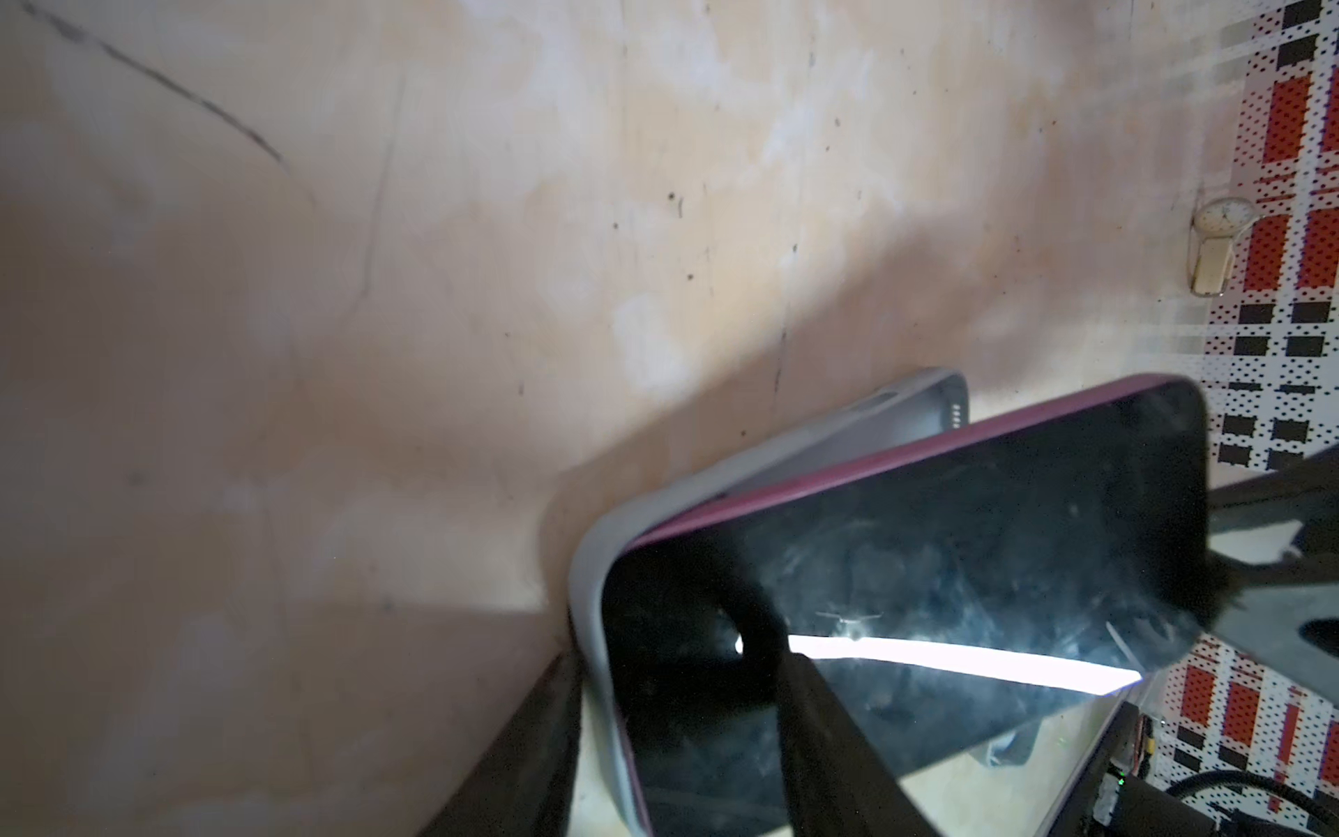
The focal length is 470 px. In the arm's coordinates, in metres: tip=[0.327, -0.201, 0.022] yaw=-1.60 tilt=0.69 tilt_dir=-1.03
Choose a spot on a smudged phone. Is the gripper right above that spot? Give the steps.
Smudged phone: pixel (942, 579)
Spot straight below the gripper: (676, 686)
Error right in the image ~ 0.054 m
Error up in the image ~ 0.015 m
Image right, in the arm's axes = (cos(yaw), sin(yaw)) = (cos(-1.60), sin(-1.60)) = (-0.029, -1.000)
Image up, in the arm's axes = (-sin(yaw), cos(yaw)) = (1.000, -0.029)
Move = error right * image right + error up * image up = 0.054 * (-0.029, -1.000) + 0.015 * (1.000, -0.029) = (0.013, -0.054) m
New position = tip + move = (0.327, -0.201) + (0.013, -0.054) = (0.340, -0.255) m
Length of the move = sqrt(0.013**2 + (-0.054)**2) = 0.056 m
Lined up (within 0.02 m)? 0.056 >= 0.02, so no
